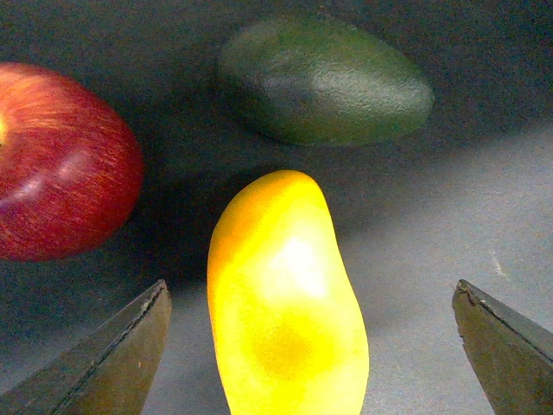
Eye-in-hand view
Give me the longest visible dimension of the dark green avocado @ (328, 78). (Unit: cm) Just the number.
9.3
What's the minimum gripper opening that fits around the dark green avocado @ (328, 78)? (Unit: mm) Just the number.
52
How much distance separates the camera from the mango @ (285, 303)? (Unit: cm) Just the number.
12.2
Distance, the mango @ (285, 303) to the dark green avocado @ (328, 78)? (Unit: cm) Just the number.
8.8
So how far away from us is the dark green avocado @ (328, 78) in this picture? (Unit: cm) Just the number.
13.6
